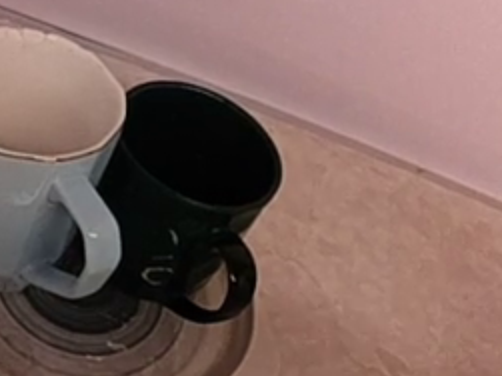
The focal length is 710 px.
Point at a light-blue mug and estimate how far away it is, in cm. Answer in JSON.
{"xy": [27, 109], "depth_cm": 31.2}
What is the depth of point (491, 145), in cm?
59.4
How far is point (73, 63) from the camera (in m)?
0.305
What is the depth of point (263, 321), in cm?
41.6
